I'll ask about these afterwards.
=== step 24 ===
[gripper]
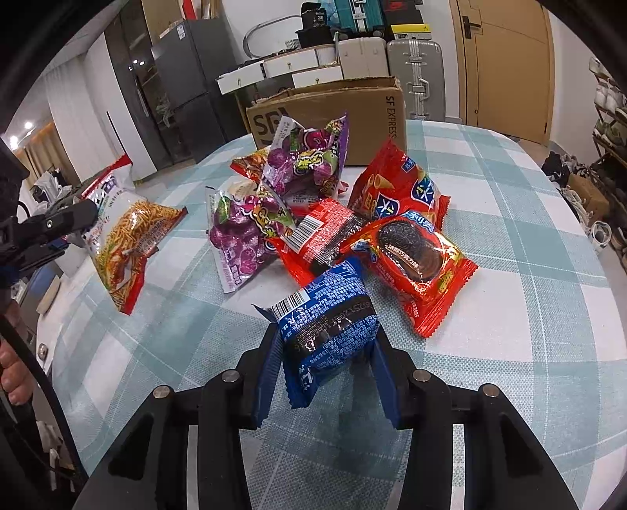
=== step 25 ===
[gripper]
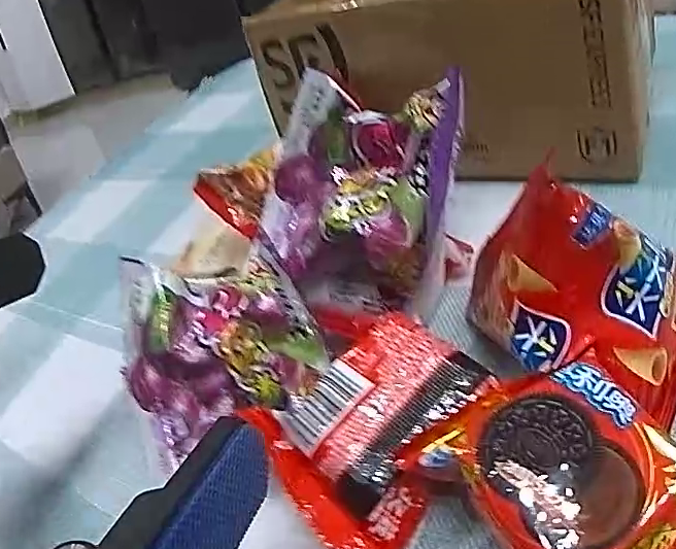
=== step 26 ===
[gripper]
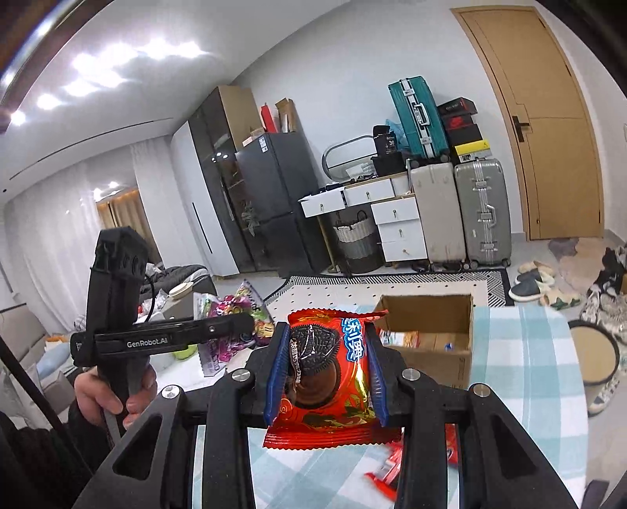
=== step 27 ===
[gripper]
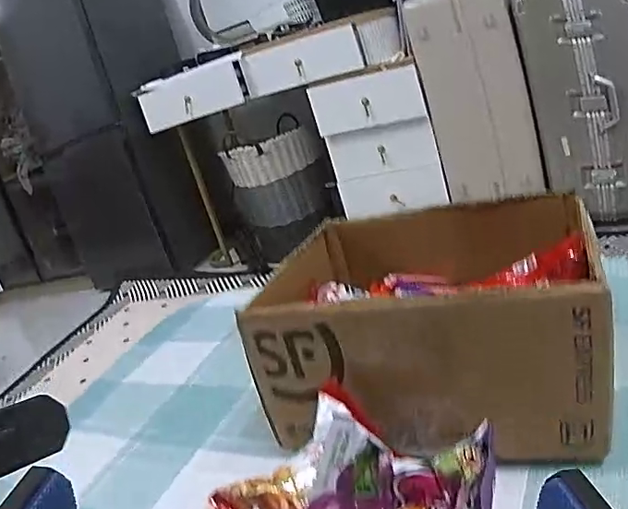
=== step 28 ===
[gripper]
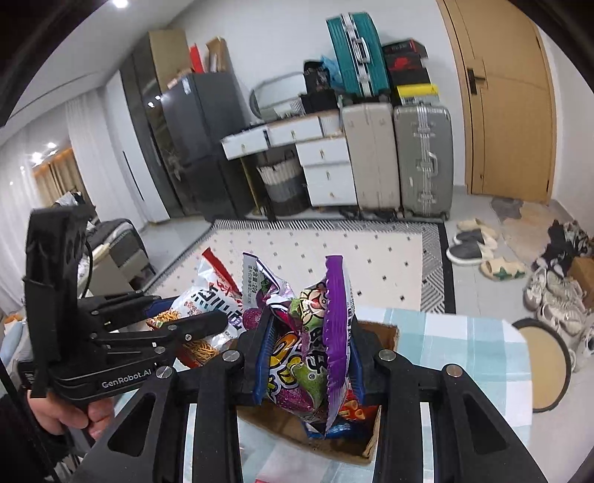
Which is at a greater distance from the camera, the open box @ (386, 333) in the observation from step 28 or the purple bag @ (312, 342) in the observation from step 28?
open box

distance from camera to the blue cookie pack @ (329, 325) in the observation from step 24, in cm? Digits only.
10.8

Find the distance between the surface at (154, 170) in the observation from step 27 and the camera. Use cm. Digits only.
234.8

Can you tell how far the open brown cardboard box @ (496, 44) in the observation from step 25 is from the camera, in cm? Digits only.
28.9

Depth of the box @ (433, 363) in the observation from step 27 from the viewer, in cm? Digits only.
30.0

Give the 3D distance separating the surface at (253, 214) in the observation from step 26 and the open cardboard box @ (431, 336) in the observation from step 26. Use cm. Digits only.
276.1

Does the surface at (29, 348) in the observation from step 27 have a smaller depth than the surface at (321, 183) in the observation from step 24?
No.

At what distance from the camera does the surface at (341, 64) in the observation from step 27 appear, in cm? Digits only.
184.7

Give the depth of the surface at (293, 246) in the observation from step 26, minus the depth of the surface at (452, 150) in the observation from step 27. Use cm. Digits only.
81.6

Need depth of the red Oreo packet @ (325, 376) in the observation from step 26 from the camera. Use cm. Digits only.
8.9

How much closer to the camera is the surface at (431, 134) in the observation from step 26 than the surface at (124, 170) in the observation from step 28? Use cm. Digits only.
113.0

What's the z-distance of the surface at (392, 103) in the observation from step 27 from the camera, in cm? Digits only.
182.8

